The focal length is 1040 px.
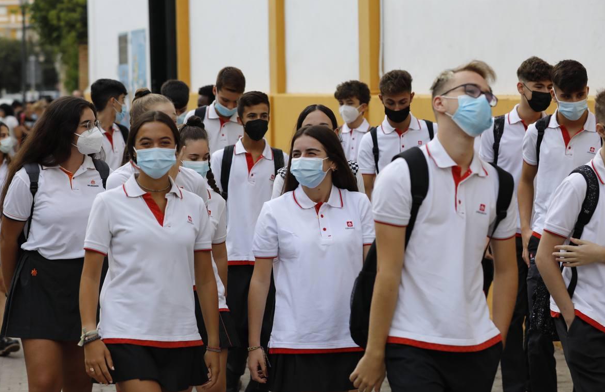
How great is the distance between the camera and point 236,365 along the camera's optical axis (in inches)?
286

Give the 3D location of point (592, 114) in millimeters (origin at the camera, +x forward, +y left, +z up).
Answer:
(6526, -1829, 514)

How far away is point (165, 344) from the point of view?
14.9 feet

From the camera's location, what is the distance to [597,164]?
4786 mm

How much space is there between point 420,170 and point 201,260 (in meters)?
1.40

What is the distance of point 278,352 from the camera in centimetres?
477

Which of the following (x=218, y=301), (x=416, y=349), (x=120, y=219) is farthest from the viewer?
(x=218, y=301)

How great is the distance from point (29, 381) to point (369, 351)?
227 centimetres

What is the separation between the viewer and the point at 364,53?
462 inches

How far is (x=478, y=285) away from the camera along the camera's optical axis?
13.0 feet

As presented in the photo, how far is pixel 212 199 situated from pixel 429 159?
7.29ft

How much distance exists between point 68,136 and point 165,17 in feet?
45.7

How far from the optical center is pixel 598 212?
15.5 feet

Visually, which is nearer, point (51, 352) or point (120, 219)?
point (120, 219)

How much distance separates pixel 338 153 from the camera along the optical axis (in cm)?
502

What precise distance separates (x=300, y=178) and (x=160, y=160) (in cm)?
69

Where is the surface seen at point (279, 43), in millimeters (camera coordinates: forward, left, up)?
(14186, 320, 2087)

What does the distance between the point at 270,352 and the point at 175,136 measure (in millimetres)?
1108

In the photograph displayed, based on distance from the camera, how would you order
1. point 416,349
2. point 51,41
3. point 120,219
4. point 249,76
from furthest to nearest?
point 51,41, point 249,76, point 120,219, point 416,349

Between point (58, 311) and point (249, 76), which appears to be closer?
point (58, 311)

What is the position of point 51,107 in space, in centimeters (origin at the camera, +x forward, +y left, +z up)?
(561, 136, 48)

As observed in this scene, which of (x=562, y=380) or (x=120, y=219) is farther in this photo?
(x=562, y=380)

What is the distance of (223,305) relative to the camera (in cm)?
570
